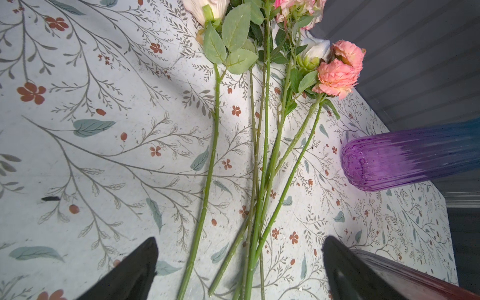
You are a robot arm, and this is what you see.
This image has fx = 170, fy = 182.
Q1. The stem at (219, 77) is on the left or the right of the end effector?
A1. Left

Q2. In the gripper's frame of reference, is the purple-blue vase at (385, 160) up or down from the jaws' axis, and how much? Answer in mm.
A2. Down 57 millimetres

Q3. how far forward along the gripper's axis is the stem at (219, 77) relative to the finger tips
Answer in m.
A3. 0.204 metres

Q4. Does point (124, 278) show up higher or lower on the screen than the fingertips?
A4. Lower

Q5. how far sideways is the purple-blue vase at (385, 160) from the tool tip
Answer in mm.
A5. Right 254 millimetres

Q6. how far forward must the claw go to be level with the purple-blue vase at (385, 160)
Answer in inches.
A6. 7.3 inches

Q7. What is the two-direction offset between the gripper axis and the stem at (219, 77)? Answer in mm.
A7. Left 28 millimetres, up 66 millimetres

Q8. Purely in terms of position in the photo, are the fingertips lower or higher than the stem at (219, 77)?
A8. Lower

